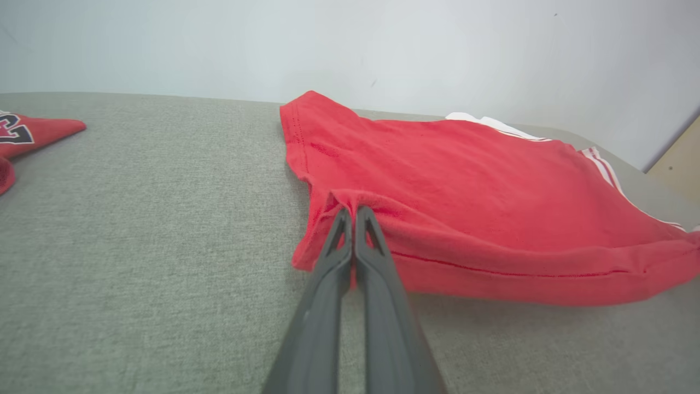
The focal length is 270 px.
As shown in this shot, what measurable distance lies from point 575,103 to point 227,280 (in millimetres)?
958

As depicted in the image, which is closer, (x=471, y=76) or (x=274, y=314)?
(x=274, y=314)

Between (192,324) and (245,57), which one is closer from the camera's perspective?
(192,324)

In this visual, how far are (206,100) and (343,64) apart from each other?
0.28m

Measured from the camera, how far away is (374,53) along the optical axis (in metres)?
0.51

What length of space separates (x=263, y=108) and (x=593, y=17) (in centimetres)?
77.4

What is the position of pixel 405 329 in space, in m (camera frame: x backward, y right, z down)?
(-0.062, 0.013, 0.029)

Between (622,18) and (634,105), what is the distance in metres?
0.34

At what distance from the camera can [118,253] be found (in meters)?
0.14

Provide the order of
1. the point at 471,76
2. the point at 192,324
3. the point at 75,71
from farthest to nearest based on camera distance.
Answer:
the point at 471,76 → the point at 75,71 → the point at 192,324

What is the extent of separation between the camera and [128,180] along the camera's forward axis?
186mm

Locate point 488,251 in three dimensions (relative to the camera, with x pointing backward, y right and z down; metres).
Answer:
(-0.147, 0.077, 0.024)

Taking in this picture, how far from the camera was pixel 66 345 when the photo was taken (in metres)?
0.11

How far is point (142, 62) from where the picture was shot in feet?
1.37

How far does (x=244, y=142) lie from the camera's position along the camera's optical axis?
25.0 centimetres

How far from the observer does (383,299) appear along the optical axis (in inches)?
2.72

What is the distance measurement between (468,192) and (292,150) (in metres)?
0.18

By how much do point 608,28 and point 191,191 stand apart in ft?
3.10

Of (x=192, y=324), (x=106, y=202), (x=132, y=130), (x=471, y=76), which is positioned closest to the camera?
(x=192, y=324)

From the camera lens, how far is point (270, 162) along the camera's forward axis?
231mm

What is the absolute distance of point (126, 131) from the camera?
23.3 centimetres

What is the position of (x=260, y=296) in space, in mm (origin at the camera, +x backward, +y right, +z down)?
(-144, -49, 48)

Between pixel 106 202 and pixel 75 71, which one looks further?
pixel 75 71
